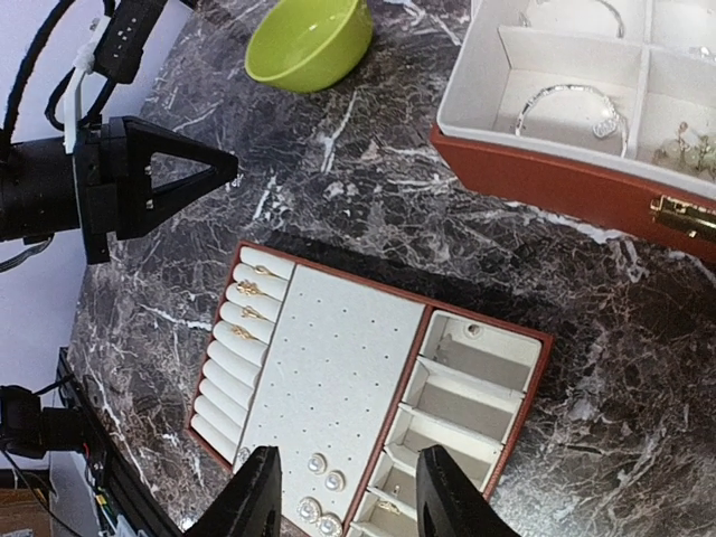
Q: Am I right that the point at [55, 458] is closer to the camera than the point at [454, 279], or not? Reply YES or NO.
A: NO
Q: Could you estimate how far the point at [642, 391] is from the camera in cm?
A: roughly 13.2 cm
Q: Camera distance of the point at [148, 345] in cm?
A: roughly 36.2 cm
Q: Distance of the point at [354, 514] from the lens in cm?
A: roughly 17.3 cm
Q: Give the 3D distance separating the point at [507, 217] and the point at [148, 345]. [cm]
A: roughly 35.7 cm
